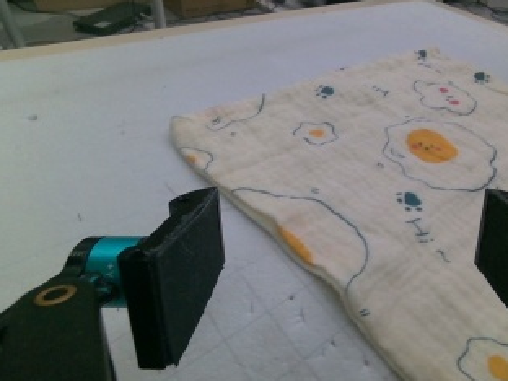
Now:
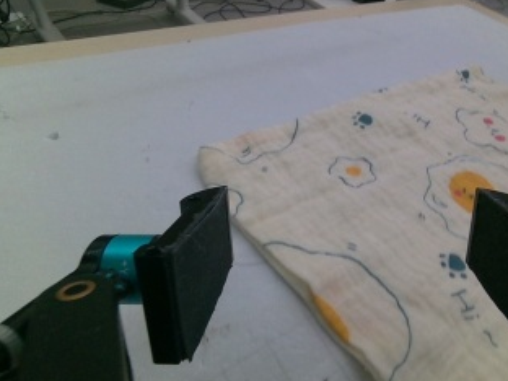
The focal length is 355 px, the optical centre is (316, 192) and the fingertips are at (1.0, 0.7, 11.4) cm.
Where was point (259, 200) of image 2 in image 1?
[228, 158]
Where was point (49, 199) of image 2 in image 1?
[29, 168]
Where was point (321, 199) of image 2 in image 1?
[286, 155]
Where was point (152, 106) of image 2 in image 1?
[126, 89]
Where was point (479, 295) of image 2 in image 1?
[433, 224]
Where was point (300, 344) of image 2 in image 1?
[267, 269]
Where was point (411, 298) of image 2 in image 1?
[369, 227]
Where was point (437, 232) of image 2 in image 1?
[394, 176]
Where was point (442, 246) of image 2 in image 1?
[398, 187]
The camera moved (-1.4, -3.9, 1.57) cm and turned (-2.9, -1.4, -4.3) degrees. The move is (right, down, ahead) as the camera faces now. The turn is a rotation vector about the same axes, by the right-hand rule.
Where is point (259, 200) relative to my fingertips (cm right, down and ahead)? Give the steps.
In image 1: (228, 158)
Lens distortion: small
With the camera's turn undone = (228, 158) rotated by (2.9, 1.4, 4.3) degrees = (240, 134)
Parallax in y = 134 - 200 = -66 px
Pixels from centre = 134 - 192 = -58 px
Depth = (focal length * move down - pixels from centre * move ahead) / parallax = (355 * (-3.9) - (-58) * 1.57) / (-66) = (-1384.5 - (-91.06)) / (-66) = -1293.44 / (-66) = 19.6 cm
Right of the camera = (x - centre x) * depth / focal length = (259 - 316) * 19.6 / 355 = -3.1 cm
Down from the camera = (y - centre y) * depth / focal length = (200 - 192) * 19.6 / 355 = 0.4 cm
Offset = (right, down, depth) - fingertips = (-3.1, 0.4, 19.6) - (1.0, 0.7, 11.4) = (-4.1, -0.3, 8.2) cm
Between the fingers? no
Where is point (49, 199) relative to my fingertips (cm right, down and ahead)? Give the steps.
In image 1: (29, 168)
Lens distortion: small
With the camera's turn undone = (29, 168) rotated by (2.9, 1.4, 4.3) degrees = (45, 130)
Parallax in y = 130 - 199 = -69 px
Pixels from centre = 130 - 192 = -62 px
Depth = (focal length * move down - pixels from centre * move ahead) / parallax = (355 * (-3.9) - (-62) * 1.57) / (-69) = (-1384.5 - (-97.34)) / (-69) = -1287.16 / (-69) = 18.7 cm
Right of the camera = (x - centre x) * depth / focal length = (49 - 316) * 18.7 / 355 = -14.1 cm
Down from the camera = (y - centre y) * depth / focal length = (199 - 192) * 18.7 / 355 = 0.4 cm
Offset = (right, down, depth) - fingertips = (-14.1, 0.4, 18.7) - (1.0, 0.7, 11.4) = (-15.1, -0.3, 7.3) cm
Between the fingers? no
